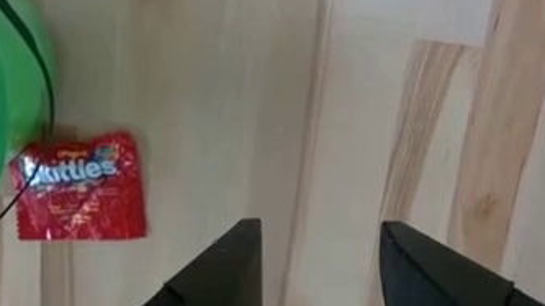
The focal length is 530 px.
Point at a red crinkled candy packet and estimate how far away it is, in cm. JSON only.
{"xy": [82, 197], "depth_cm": 33.4}
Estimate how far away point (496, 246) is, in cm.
34.9
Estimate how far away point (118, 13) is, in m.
0.31
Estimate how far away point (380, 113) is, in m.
0.33
